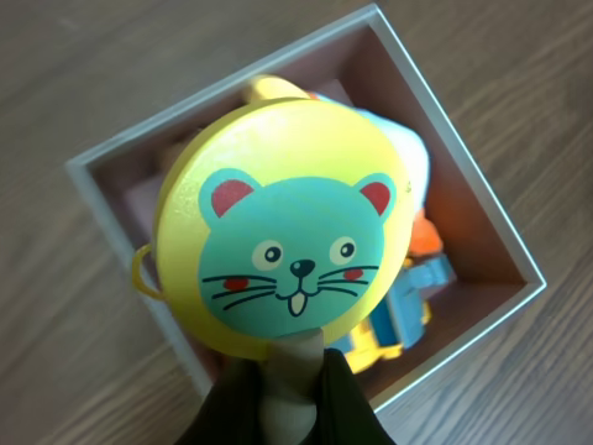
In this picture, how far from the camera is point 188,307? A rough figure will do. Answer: Approximately 7 centimeters.
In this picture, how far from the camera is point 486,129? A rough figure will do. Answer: Approximately 34 centimeters.
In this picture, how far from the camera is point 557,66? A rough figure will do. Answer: Approximately 35 centimeters.
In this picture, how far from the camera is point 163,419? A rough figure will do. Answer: Approximately 28 centimeters.
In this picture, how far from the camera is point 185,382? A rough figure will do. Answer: Approximately 28 centimeters.
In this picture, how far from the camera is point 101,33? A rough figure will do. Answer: Approximately 29 centimeters.
